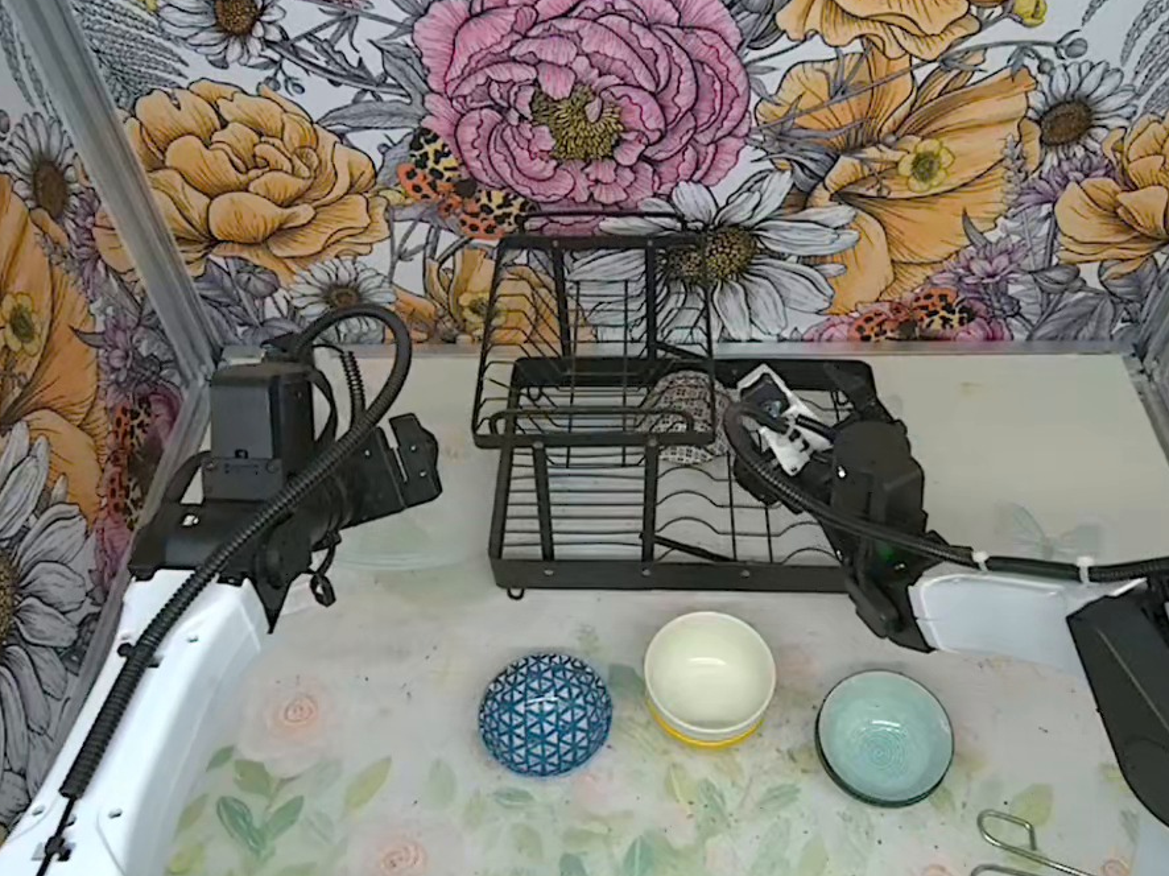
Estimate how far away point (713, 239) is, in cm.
115.7
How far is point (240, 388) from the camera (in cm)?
59.8
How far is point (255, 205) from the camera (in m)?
1.117
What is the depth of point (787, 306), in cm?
124.0
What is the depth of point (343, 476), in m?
0.702
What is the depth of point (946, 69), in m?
1.001
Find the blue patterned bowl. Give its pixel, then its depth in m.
(545, 715), 0.922 m
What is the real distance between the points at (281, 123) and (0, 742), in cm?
64.6
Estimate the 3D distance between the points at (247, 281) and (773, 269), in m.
0.630
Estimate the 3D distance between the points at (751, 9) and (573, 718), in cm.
68.7
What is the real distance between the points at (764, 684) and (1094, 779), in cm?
31.3
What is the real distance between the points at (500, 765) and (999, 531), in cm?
57.9
